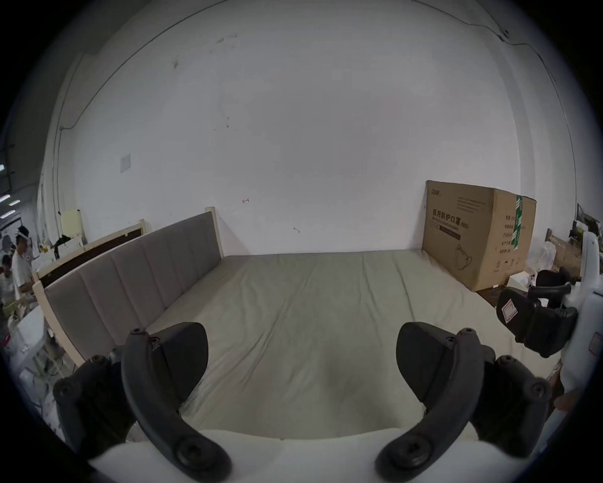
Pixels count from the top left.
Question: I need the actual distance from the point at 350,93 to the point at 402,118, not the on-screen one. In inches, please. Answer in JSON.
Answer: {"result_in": 14.8}

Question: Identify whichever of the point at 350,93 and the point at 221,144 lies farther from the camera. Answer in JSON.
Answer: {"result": "point at 221,144"}

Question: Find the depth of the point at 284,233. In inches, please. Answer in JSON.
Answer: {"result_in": 47.4}

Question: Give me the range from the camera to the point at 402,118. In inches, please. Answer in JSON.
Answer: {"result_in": 33.9}

